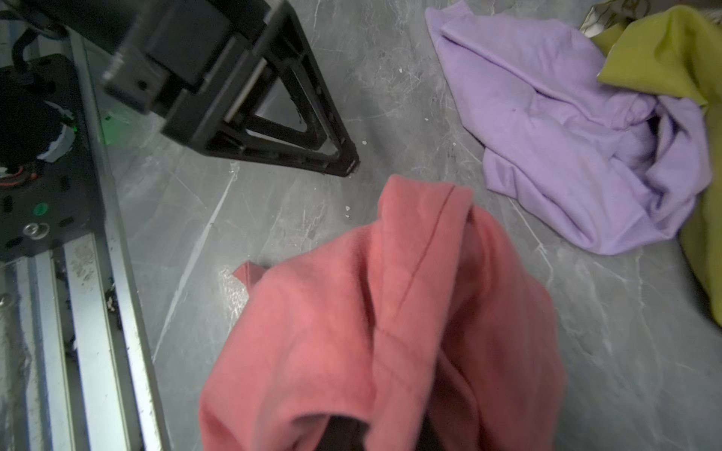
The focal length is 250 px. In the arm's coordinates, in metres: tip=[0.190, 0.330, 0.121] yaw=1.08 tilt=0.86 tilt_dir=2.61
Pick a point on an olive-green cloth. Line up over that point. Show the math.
Olive-green cloth: pixel (665, 53)
Spot straight below the gripper: (366, 346)
Offset right in the image: about 0.234 m
Offset up in the image: about 0.199 m
Image right, in the arm's axes = (cos(yaw), sin(yaw)) = (cos(1.08), sin(1.08)) = (0.471, 0.882)
Image up, in the arm's axes = (-sin(yaw), cos(yaw)) = (-0.882, 0.471)
Move = offset right * image right + offset up * image up = 0.234 * (0.471, 0.882) + 0.199 * (-0.882, 0.471) = (-0.065, 0.300) m
New position = tip + move = (0.190, 0.330) + (-0.065, 0.300) = (0.125, 0.630) m
Distance to move = sqrt((-0.065)^2 + 0.300^2) = 0.307 m
Lined up before the move (within 0.02 m)? 0.307 >= 0.02, so no
